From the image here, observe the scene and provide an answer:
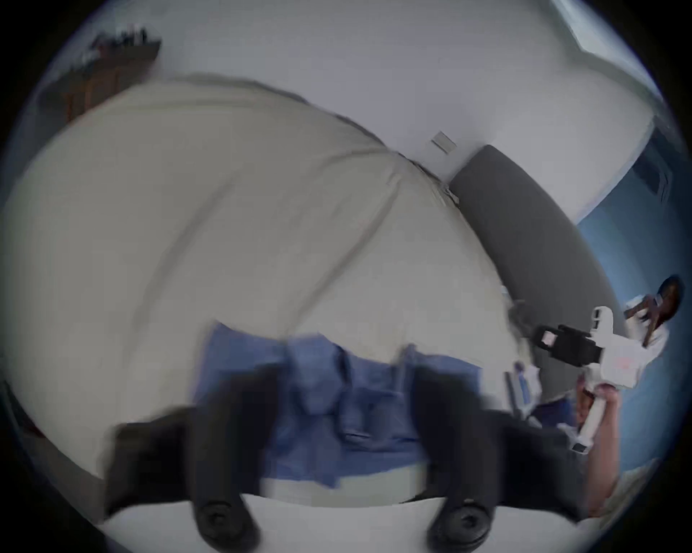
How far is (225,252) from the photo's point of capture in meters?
0.252

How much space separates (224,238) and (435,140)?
1413mm

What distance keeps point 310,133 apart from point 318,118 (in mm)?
292

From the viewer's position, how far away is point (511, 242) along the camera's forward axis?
0.840m

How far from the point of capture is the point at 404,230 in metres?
0.552

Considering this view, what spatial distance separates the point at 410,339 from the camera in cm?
33.6

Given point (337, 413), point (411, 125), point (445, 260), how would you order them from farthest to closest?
1. point (411, 125)
2. point (445, 260)
3. point (337, 413)

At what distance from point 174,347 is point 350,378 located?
21.4cm

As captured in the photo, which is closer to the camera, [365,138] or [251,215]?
[251,215]

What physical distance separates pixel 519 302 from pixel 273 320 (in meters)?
0.937

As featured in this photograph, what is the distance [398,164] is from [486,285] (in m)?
0.765

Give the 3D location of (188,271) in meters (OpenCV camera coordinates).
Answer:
(-0.200, -0.008, 0.211)

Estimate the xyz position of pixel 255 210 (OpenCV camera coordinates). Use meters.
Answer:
(-0.155, -0.114, 0.317)

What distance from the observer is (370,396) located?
0.790 ft

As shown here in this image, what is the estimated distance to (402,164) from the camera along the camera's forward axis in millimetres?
1037

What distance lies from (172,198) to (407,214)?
62.7cm

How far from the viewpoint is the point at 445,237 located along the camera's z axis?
0.705 m

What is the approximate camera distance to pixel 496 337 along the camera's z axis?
520 mm

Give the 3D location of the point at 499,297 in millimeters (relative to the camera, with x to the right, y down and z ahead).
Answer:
(647, 86, 708)

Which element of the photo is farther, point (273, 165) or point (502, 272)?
point (502, 272)

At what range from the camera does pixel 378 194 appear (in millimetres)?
593

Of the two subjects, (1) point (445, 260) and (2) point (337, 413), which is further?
(1) point (445, 260)

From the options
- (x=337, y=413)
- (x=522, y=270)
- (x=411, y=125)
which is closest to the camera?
(x=337, y=413)
